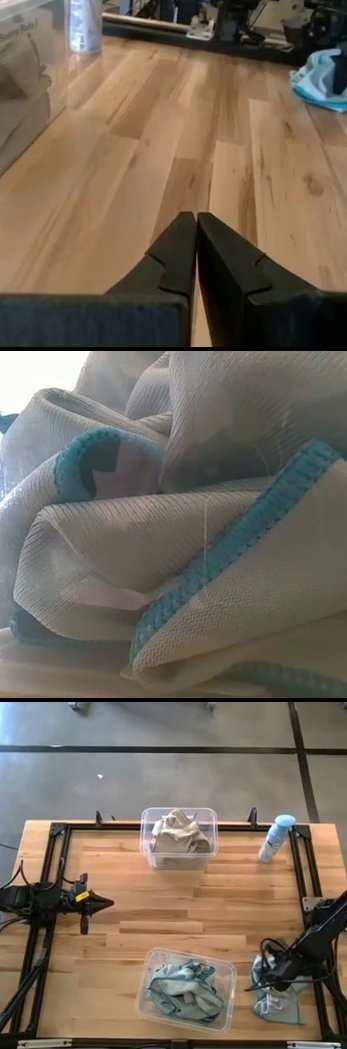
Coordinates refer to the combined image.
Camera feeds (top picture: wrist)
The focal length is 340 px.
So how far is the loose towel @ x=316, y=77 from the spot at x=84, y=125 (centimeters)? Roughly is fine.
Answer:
Estimated: 35 cm.
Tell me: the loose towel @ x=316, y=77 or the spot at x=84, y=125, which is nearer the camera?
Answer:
The spot at x=84, y=125, by the look of it.
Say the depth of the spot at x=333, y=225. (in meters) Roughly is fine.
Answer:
Around 0.31 m.
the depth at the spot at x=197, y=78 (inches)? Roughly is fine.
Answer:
Depth: 22 in.
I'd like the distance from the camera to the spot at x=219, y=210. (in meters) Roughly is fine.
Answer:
It's 0.31 m away.
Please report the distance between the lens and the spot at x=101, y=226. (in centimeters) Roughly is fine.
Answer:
28 cm.
